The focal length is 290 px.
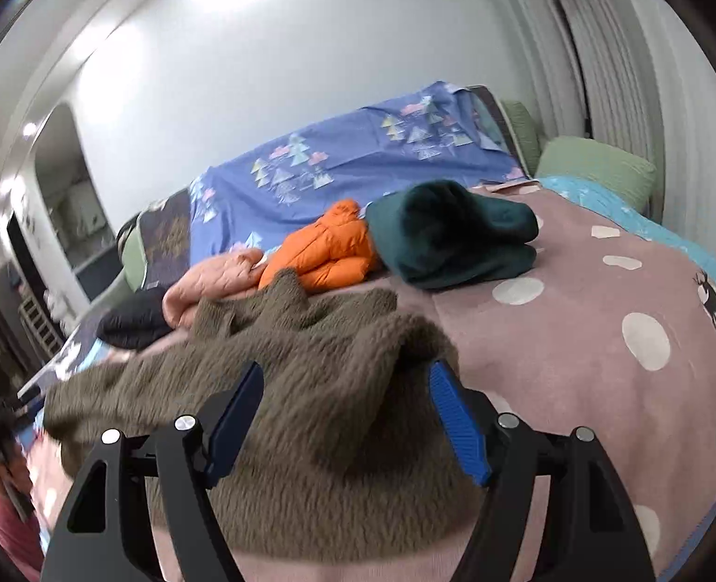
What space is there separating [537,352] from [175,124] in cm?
181.3

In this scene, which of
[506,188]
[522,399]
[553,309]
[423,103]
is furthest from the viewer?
[423,103]

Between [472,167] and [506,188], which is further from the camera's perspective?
[472,167]

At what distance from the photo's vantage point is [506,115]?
37.93 inches

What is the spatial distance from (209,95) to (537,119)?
1.68 m

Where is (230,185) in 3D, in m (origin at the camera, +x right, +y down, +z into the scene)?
(-0.586, -0.490, 1.176)

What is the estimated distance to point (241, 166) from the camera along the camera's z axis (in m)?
1.17

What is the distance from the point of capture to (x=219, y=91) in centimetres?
108.9

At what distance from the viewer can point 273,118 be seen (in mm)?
1148

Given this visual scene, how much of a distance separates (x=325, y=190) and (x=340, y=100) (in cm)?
46.3

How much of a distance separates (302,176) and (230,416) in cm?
118.1

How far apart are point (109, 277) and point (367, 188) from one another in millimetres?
3198

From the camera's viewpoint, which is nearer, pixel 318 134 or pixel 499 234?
pixel 499 234

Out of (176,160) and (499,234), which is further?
(176,160)

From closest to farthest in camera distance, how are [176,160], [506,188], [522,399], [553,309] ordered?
[522,399] < [553,309] < [506,188] < [176,160]

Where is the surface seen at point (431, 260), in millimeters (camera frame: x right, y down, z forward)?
(92, -38, 351)

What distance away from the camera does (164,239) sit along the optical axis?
4.211 ft

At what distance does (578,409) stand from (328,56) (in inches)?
58.23

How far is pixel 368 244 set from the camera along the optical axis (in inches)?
19.02

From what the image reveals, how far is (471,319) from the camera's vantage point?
31.1cm

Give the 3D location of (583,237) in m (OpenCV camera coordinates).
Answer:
(0.428, -0.101, 0.414)

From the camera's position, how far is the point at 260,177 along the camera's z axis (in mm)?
1156

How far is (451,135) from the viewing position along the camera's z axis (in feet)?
3.29
